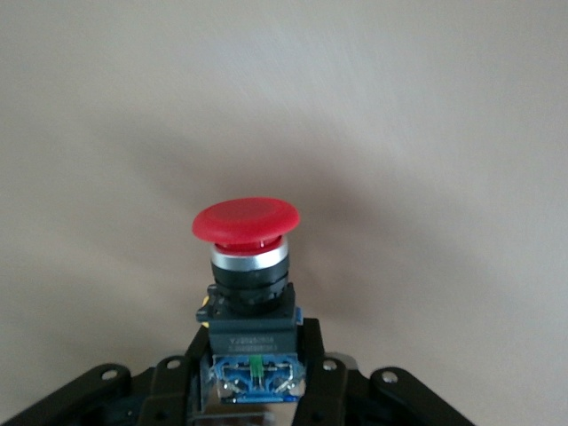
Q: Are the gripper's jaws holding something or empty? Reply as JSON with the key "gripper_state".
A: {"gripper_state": "holding something"}
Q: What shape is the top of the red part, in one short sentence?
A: It is round and wide, like a mushroom cap.
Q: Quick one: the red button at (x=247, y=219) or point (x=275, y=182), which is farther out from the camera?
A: Checking point (x=275, y=182) against the red button at (x=247, y=219), the farther from the camera turns out to be point (x=275, y=182).
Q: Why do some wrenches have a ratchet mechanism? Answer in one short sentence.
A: A ratchet lets you keep turning a fastener in one direction without lifting the wrench off and repositioning it.
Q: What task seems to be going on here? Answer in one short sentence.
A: The gripper seems to be holding up a push-button switch against a plain, pale background.
